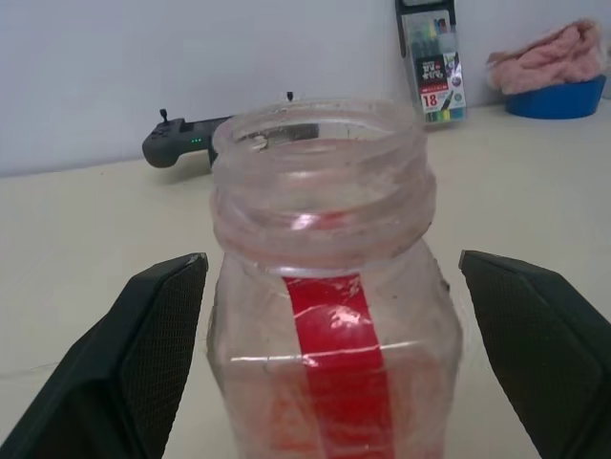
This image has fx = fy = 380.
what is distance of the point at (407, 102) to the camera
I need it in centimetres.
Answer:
About 61.3 centimetres.
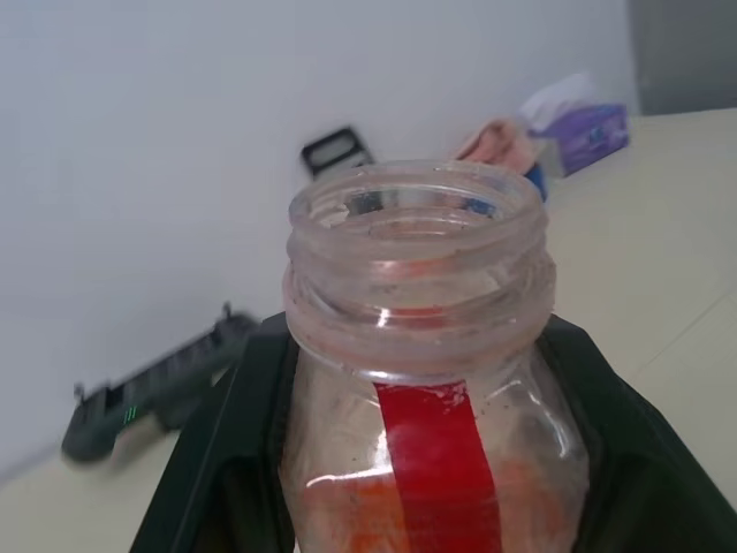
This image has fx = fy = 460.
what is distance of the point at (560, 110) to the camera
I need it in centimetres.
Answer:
About 68.4 centimetres.
